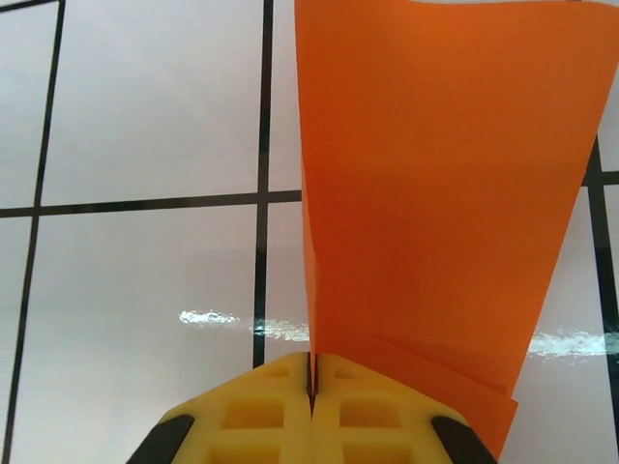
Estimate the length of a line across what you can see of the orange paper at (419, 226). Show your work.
Actual size: about 7.5 cm
Edges: (305, 226), (565, 228)
Apparent size = sqrt((565 - 305)^2 + (228 - 226)^2) = 260 px
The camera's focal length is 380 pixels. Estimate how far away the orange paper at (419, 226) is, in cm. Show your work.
Depth = focal length * actual size / apparent size = 380 * 7.5 / 260 = 11.0 cm
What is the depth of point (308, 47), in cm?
12.8
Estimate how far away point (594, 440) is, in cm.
9.8
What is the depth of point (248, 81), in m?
0.141
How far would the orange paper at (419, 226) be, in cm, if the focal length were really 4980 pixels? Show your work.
Depth = focal length * actual size / apparent size = 4980 * 7.5 / 260 = 143.7 cm
